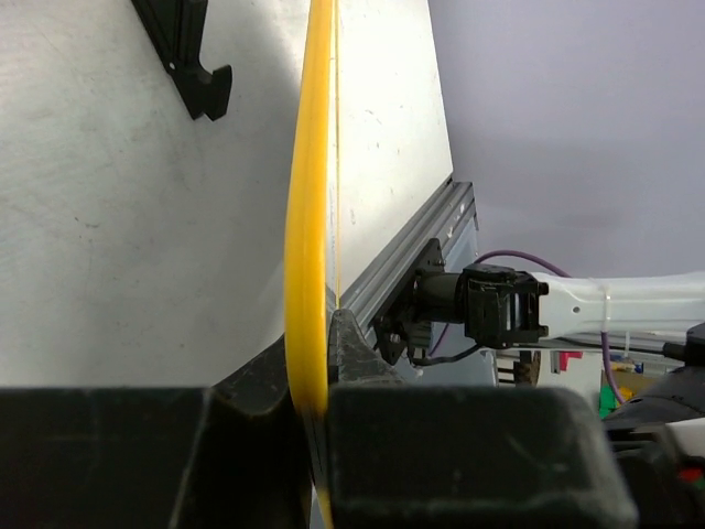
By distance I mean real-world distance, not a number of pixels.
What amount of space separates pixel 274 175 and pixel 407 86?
0.281 m

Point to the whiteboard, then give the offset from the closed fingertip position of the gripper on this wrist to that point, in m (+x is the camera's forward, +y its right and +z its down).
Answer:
(310, 220), offset (-0.082, 0.000, -0.024)

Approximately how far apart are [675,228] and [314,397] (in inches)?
29.46

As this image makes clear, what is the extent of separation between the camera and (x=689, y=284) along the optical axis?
16.55 inches

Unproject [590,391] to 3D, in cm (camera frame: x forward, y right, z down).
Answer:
(245.3, 141.3, 70.4)

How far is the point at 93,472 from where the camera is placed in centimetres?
3.1

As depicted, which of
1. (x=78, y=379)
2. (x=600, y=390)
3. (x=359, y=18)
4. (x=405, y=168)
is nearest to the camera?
(x=78, y=379)

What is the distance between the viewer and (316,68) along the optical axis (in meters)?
0.090

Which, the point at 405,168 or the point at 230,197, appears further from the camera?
the point at 405,168

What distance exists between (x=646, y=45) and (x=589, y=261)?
1.053 ft

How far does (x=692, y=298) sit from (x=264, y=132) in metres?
0.428

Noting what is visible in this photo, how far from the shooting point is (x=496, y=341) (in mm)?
461

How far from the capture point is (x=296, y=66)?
34.7 cm

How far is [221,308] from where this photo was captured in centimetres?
28.7

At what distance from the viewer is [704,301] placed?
16.23 inches

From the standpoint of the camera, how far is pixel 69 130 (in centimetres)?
20.3

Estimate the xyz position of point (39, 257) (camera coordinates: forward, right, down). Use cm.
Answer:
(19.4, -13.8, -0.5)

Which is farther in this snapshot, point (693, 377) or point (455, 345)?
point (455, 345)
